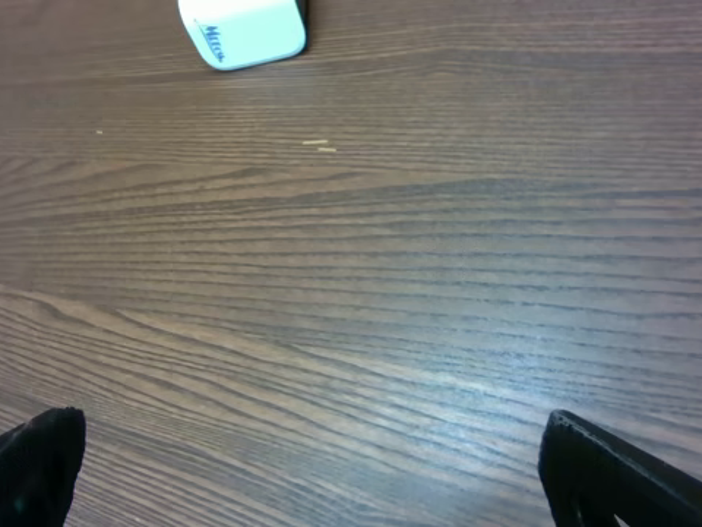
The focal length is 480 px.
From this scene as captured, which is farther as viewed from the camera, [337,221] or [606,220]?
[337,221]

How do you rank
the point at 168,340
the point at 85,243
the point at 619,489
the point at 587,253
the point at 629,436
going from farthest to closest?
the point at 85,243
the point at 168,340
the point at 587,253
the point at 629,436
the point at 619,489

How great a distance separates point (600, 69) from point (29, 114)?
1.601 ft

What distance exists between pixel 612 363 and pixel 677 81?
0.569ft

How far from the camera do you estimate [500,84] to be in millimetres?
318

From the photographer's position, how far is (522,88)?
31.3 cm

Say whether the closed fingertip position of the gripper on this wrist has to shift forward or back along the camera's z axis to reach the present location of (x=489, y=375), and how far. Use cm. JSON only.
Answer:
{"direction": "forward", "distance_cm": 15.8}

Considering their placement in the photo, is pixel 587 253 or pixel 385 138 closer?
pixel 587 253

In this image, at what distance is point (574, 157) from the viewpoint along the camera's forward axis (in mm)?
287

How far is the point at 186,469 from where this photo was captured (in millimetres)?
270

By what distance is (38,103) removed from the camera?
441mm

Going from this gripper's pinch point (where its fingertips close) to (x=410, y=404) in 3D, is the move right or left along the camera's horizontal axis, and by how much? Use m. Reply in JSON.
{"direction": "right", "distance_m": 0.040}

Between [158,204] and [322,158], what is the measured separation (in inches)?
5.19

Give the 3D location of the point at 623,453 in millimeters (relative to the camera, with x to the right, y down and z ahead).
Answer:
(42, 29, 77)

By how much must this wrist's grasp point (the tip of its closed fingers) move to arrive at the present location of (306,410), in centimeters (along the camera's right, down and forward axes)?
(-1.7, 4.9, 17.3)

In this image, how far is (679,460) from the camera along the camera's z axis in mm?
221

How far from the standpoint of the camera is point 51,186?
390mm

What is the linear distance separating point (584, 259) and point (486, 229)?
0.053 m

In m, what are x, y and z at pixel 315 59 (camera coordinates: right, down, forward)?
(-0.029, -0.160, 0.369)

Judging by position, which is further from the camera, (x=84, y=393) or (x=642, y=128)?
(x=84, y=393)

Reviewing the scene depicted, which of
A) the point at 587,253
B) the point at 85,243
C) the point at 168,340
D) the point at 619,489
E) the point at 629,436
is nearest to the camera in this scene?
the point at 619,489

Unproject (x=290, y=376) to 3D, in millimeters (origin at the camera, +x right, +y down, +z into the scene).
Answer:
(-36, 66, 276)

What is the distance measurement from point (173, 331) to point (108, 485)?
10.0cm

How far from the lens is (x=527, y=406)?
24.3 centimetres

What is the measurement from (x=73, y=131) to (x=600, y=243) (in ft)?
1.403

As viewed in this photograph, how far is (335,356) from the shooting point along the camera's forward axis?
0.275 metres

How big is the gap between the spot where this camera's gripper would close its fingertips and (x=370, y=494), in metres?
0.172
